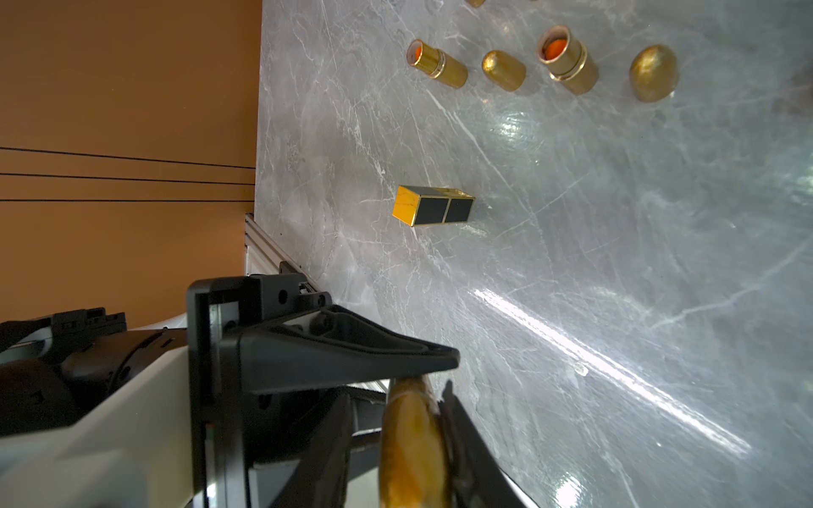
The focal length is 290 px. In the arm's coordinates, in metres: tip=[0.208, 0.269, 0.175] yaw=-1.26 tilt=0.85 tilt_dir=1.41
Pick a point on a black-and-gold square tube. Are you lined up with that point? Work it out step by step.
Black-and-gold square tube: at (424, 205)
Where the gripper would land if it went straight down: (559, 303)
Error right in the picture ≈ -0.072 m
Error up in the picture ≈ 0.066 m
Picture right, in the arm's axes = (cos(yaw), sin(yaw)) = (cos(-1.26), sin(-1.26)) = (0.306, -0.952)
Picture up, in the arm's axes = (-sin(yaw), cos(yaw)) = (0.952, 0.306)
Move = error right × picture right + error up × picture up = -0.072 × (0.306, -0.952) + 0.066 × (0.952, 0.306) = (0.041, 0.089) m
New position = tip + move = (0.208, 0.269) + (0.041, 0.089) = (0.249, 0.358) m
Distance to move = √(0.041² + 0.089²) = 0.098 m
Lined up (within 0.02 m)? 0.098 ≥ 0.02, so no
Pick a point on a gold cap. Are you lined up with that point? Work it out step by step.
Gold cap: at (653, 69)
Where the gripper would land if it went straight down: (559, 303)
Error right in the picture ≈ 0.045 m
Error up in the picture ≈ 0.126 m
Picture right, in the arm's axes = (cos(yaw), sin(yaw)) = (cos(-1.26), sin(-1.26)) = (0.306, -0.952)
Picture up, in the arm's axes = (-sin(yaw), cos(yaw)) = (0.952, 0.306)
Move = error right × picture right + error up × picture up = 0.045 × (0.306, -0.952) + 0.126 × (0.952, 0.306) = (0.134, -0.004) m
New position = tip + move = (0.208, 0.269) + (0.134, -0.004) = (0.342, 0.265) m
Distance to move = √(0.134² + (-0.004)²) = 0.134 m
Lined up (within 0.02 m)? 0.134 ≥ 0.02, so no
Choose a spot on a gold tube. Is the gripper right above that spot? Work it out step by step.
Gold tube: at (504, 69)
Where the gripper would land if it went straight down: (559, 303)
Error right in the picture ≈ -0.035 m
Error up in the picture ≈ 0.153 m
Picture right, in the arm's axes = (cos(yaw), sin(yaw)) = (cos(-1.26), sin(-1.26)) = (0.306, -0.952)
Picture up, in the arm's axes = (-sin(yaw), cos(yaw)) = (0.952, 0.306)
Move = error right × picture right + error up × picture up = -0.035 × (0.306, -0.952) + 0.153 × (0.952, 0.306) = (0.135, 0.080) m
New position = tip + move = (0.208, 0.269) + (0.135, 0.080) = (0.343, 0.349) m
Distance to move = √(0.135² + 0.080²) = 0.157 m
Lined up (within 0.02 m)? 0.157 ≥ 0.02, so no
